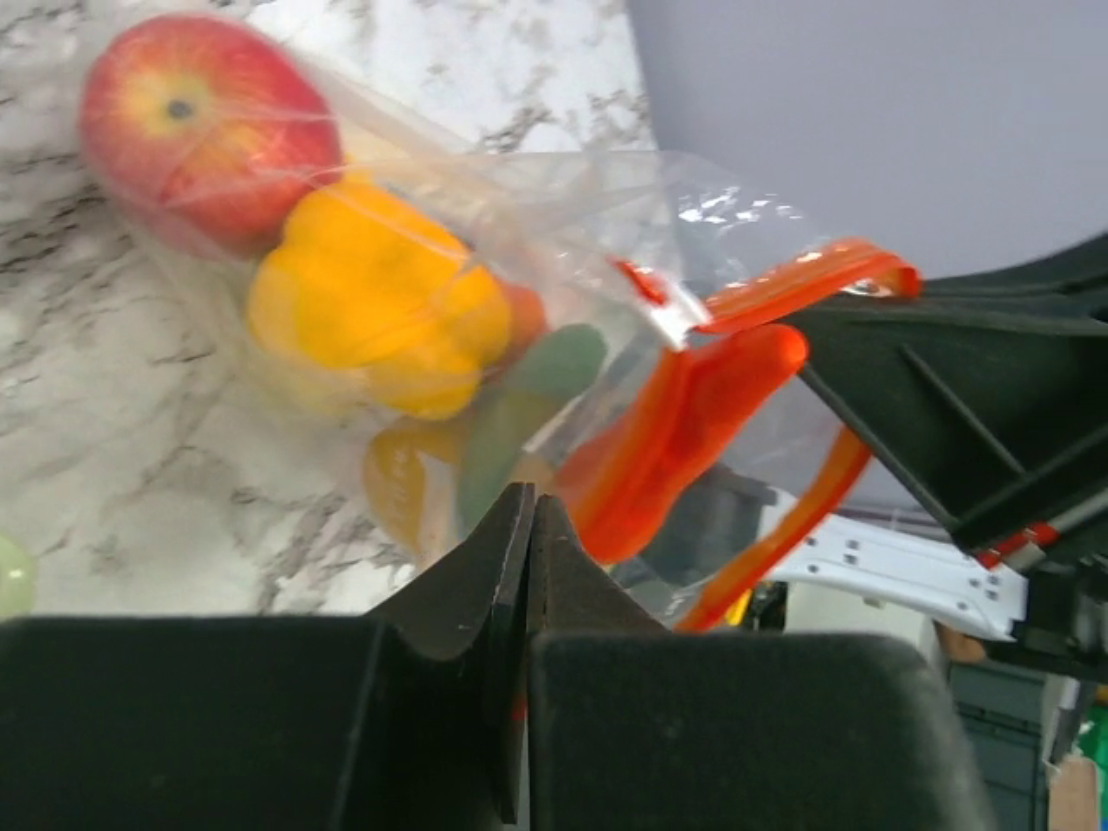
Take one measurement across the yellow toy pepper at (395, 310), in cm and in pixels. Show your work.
Real size ≈ 7.7 cm
Opposite edges: (282, 244), (490, 365)
Size in pixels = √((490 - 282)² + (365 - 244)²) = 241 px
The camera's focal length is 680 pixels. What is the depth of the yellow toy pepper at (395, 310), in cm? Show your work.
Distance = focal length × real size / size in pixels = 680 × 7.7 / 241 = 21.7 cm
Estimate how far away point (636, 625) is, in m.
0.076
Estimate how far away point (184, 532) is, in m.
0.298
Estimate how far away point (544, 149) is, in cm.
48.7
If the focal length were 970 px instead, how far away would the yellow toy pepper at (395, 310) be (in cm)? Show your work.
Distance = focal length × real size / size in pixels = 970 × 7.7 / 241 = 31.0 cm
